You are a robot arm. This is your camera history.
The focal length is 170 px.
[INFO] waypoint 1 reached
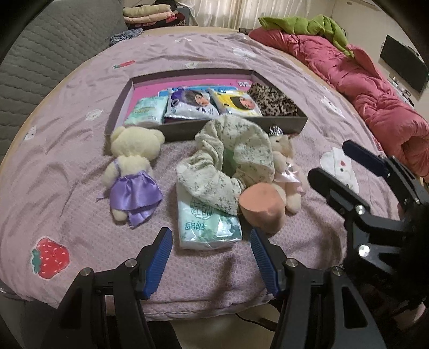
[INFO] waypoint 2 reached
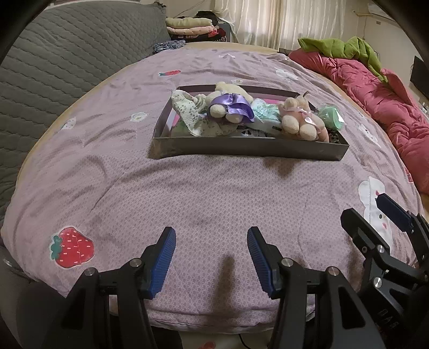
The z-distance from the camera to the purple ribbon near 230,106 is 6.8 inches.
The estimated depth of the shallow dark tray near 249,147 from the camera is 7.9 inches.
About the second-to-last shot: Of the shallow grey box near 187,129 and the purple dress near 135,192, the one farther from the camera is the shallow grey box.
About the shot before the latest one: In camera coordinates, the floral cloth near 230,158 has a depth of 6.3 inches.
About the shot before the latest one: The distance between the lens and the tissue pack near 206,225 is 5.6 inches.
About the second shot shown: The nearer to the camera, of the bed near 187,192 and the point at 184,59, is the bed near 187,192.
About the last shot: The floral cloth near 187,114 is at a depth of 7.2 inches.
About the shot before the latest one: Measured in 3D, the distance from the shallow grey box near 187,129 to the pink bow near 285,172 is 5.1 inches.
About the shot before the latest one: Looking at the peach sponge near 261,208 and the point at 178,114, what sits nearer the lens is the peach sponge near 261,208.
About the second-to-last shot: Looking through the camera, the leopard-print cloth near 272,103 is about 9.6 inches away.
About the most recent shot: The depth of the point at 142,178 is 7.6 inches.
